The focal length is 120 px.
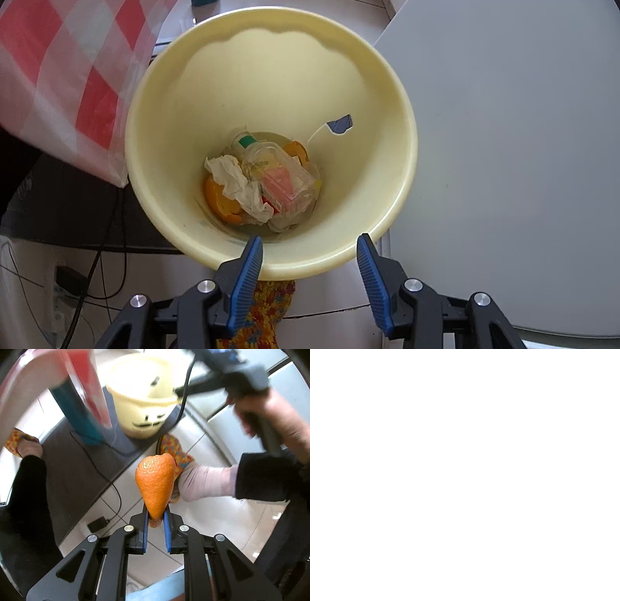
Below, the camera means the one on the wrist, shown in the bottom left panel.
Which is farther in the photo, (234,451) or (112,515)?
(234,451)

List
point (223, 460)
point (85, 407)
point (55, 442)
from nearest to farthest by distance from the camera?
point (85, 407) → point (55, 442) → point (223, 460)

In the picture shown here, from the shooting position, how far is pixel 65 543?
360 mm

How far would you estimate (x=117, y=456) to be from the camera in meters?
0.445

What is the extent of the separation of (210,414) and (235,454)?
9.53 inches

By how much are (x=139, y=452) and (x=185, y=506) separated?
0.923 feet

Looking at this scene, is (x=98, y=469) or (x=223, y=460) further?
(x=223, y=460)

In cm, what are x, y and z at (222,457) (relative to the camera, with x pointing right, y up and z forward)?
(36.5, 9.5, 56.0)

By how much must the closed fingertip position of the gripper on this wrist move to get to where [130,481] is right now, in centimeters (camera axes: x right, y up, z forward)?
(-9.1, 1.0, 32.0)

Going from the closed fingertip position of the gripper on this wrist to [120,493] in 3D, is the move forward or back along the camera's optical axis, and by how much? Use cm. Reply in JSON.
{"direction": "forward", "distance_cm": 30.7}

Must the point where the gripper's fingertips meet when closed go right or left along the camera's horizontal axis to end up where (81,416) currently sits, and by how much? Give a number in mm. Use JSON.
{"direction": "left", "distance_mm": 194}

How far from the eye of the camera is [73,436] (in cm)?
40.4

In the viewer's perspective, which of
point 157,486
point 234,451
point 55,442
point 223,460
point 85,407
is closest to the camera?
point 157,486

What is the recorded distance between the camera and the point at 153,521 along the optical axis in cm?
10.7

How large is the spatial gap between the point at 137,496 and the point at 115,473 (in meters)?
0.121

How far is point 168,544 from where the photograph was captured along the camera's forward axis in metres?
0.065

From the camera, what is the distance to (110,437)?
442 mm

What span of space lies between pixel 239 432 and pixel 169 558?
66.7cm

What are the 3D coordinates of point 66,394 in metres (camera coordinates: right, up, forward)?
(-0.170, 0.157, 0.146)

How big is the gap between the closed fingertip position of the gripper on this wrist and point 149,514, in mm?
32

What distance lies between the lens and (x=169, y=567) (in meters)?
0.419

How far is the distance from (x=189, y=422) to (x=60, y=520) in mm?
746

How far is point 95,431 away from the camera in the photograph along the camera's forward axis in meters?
0.372

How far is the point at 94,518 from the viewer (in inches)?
15.87

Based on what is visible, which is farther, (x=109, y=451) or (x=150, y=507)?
(x=109, y=451)

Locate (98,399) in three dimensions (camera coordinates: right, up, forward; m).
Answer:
(-0.106, 0.147, 0.178)

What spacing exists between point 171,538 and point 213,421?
0.574m
